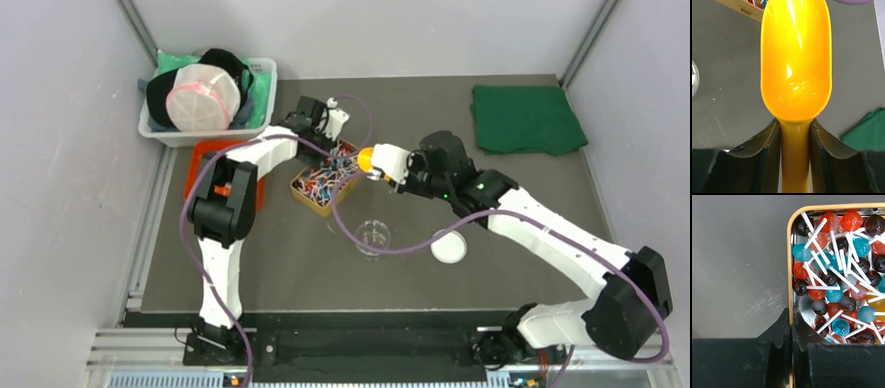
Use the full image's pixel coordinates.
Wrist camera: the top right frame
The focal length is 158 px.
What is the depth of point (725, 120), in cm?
28.0
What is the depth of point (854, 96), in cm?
46.3
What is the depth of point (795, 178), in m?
0.123
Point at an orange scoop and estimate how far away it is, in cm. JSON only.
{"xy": [795, 60], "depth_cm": 13.2}
